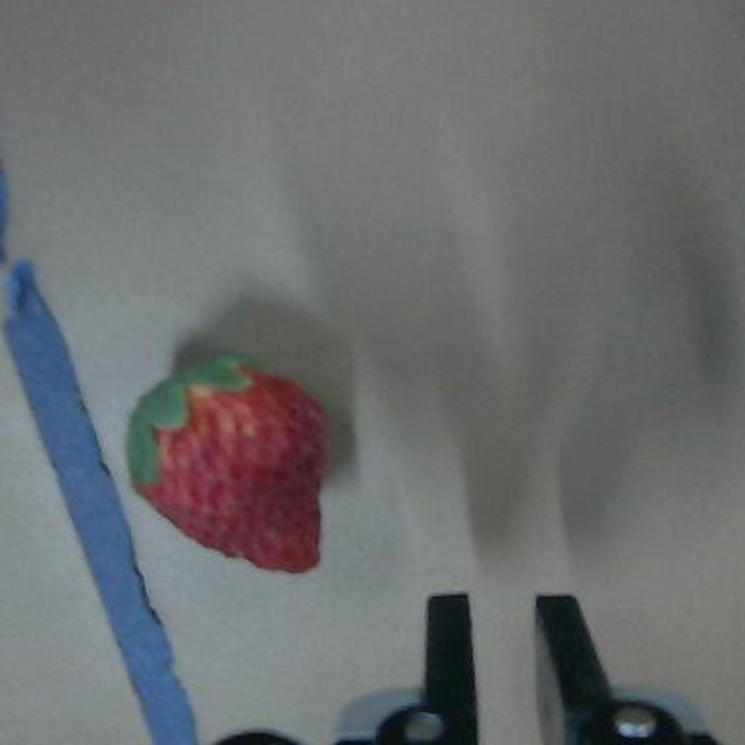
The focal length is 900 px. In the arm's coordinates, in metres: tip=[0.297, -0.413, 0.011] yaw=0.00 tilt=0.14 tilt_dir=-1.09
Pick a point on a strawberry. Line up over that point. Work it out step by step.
Strawberry: at (224, 439)
Going straight down, the gripper lands at: (490, 596)
Offset right in the image ≈ -0.044 m
Offset up in the image ≈ 0.046 m
Image right, in the arm's axes = (cos(yaw), sin(yaw)) = (cos(0.00), sin(0.00)) = (1.000, 0.000)
Image up, in the arm's axes = (-sin(yaw), cos(yaw)) = (0.000, 1.000)
Move = offset right * image right + offset up * image up = -0.044 * (1.000, 0.000) + 0.046 * (0.000, 1.000) = (-0.044, 0.046) m
Goal = tip + move = (0.297, -0.413) + (-0.044, 0.046) = (0.253, -0.367) m
Length of the move = sqrt((-0.044)^2 + 0.046^2) = 0.064 m
Lined up before moving (within 0.02 m)? 0.064 >= 0.02, so no
